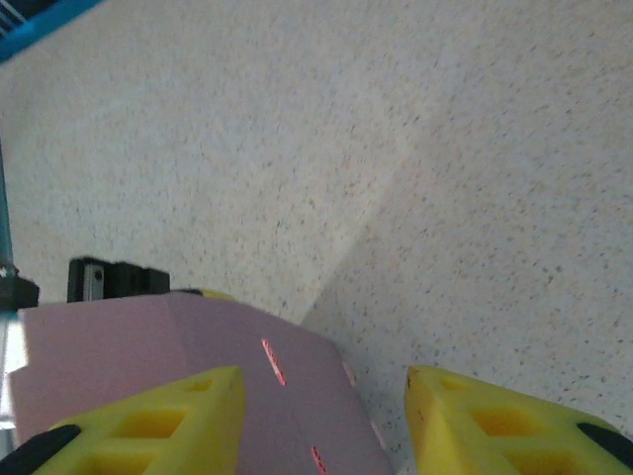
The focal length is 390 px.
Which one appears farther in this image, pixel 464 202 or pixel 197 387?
pixel 464 202

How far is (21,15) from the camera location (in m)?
0.58

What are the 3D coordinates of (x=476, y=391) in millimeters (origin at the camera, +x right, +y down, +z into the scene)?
(31, 29, 75)

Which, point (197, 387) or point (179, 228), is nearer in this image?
point (197, 387)

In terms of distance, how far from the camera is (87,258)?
8.64 inches

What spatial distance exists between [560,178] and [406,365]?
0.19m

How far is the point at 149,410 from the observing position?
0.07m

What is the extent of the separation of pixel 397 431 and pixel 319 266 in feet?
0.45

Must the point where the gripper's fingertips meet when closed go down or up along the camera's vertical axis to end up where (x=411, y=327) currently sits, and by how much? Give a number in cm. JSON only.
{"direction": "down", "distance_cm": 2.9}

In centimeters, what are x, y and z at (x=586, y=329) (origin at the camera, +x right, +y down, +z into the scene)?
(18.1, 5.9, 25.9)

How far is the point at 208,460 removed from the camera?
6.7 cm

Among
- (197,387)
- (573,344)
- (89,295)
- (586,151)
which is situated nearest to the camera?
(197,387)

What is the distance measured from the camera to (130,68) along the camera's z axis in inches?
18.77

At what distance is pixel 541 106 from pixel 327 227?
20.5cm

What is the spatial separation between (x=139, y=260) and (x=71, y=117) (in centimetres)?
24.0

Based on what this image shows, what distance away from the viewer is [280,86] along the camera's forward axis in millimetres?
402

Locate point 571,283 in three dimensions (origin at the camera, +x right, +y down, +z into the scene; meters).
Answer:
(0.179, 0.030, 0.271)

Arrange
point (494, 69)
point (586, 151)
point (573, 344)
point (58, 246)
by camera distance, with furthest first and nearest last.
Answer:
point (58, 246) → point (494, 69) → point (586, 151) → point (573, 344)

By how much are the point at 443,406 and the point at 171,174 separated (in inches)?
15.23

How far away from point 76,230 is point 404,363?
1.177 feet

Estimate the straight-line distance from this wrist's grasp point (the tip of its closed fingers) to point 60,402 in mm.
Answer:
70

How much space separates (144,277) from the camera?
24.4 cm

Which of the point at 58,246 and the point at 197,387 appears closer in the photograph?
the point at 197,387

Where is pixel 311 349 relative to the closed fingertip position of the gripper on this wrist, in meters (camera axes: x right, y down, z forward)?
(-0.005, 0.028, 0.132)

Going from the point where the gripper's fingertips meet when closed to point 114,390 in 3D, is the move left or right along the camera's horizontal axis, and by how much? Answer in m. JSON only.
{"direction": "left", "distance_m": 0.059}

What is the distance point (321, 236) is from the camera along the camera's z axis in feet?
1.09

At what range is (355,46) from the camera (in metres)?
0.39
